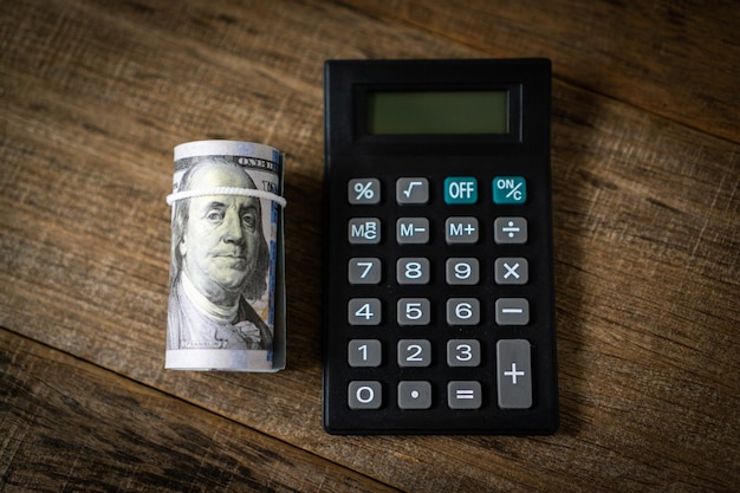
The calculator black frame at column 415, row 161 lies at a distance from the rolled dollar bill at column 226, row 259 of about 6.5 centimetres.
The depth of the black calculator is 31.3 centimetres.
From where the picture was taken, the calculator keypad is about 30.9 centimetres away.
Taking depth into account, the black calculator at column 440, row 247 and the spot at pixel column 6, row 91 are 14.7 centimetres apart.
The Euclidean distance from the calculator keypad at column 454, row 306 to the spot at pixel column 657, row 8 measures 11.7 centimetres.
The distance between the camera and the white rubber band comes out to 30.0 centimetres.
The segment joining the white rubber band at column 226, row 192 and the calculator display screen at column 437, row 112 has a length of 7.0 centimetres.
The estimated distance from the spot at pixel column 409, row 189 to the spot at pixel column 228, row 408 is 8.6 centimetres.
